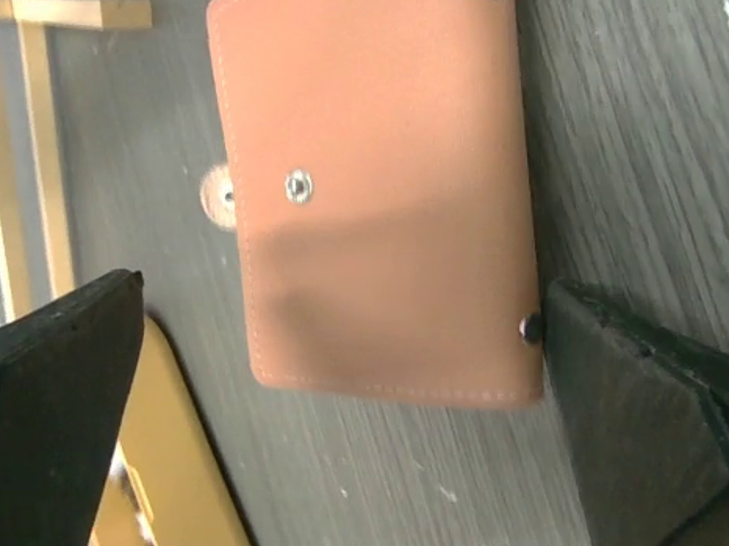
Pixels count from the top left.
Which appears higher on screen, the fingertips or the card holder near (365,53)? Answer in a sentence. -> The card holder near (365,53) is higher in the photo.
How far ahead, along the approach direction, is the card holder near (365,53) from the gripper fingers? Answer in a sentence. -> The along-axis distance from the fingertips to the card holder near (365,53) works out to 4 cm.
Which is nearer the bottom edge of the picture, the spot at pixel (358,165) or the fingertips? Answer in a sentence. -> The fingertips are nearer the bottom of the picture than the spot at pixel (358,165).
